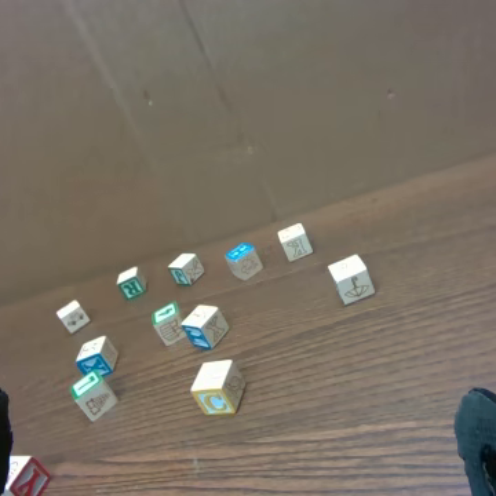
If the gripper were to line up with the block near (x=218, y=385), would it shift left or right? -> Left
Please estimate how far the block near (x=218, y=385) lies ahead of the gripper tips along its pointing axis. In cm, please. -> Approx. 20.1 cm
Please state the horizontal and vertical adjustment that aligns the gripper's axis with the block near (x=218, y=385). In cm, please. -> 2.1 cm to the left / 17.3 cm down
